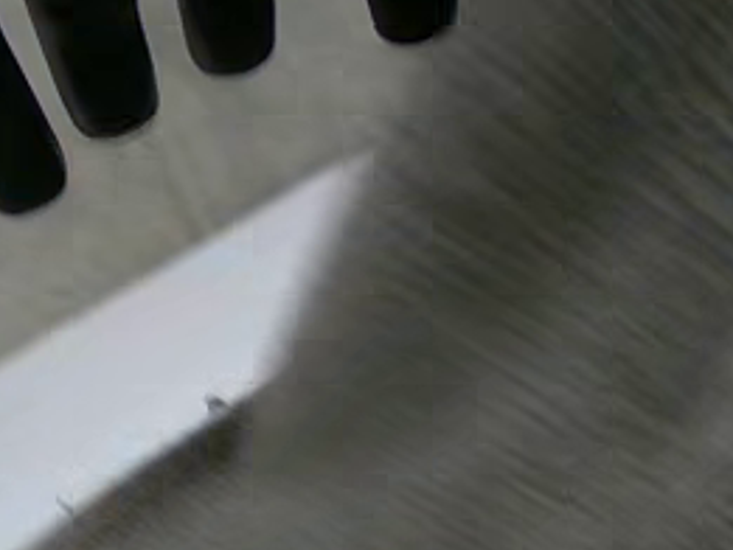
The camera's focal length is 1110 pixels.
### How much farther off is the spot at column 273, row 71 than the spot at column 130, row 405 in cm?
Approx. 10.4 cm

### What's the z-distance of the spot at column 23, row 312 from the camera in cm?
Approx. 58.6 cm

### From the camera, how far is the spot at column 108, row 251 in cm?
Approx. 60.7 cm

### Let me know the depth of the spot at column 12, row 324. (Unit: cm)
Approx. 58.3 cm

